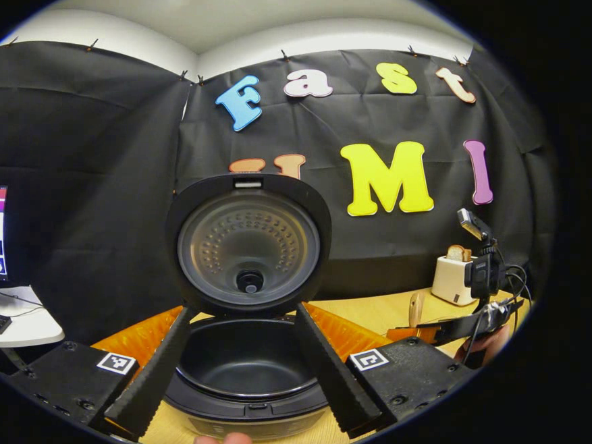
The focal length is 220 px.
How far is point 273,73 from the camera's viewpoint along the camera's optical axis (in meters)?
0.798

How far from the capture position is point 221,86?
2.816 ft

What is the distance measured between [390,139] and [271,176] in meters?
0.653

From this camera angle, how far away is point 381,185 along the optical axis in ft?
2.263

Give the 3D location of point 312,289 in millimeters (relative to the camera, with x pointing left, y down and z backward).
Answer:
(-29, 113, -304)

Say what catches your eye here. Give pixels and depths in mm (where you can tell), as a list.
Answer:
- white side table (16, 324)
- open rice cooker (246, 371): 251 mm

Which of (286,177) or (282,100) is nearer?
(286,177)

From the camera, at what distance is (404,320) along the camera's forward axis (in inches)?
19.15

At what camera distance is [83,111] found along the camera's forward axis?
37.8 cm

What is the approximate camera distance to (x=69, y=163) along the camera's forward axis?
0.387 m

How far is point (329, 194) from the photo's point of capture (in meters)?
0.744

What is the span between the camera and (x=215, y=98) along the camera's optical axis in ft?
2.843

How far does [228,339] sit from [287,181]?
0.263 metres

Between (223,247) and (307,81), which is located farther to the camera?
(307,81)

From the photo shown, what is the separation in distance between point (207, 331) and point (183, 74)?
4.375 feet

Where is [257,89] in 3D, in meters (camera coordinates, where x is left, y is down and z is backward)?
(0.139, -0.710, -0.819)

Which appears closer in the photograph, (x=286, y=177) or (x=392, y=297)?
(x=286, y=177)

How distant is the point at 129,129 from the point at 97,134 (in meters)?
0.158
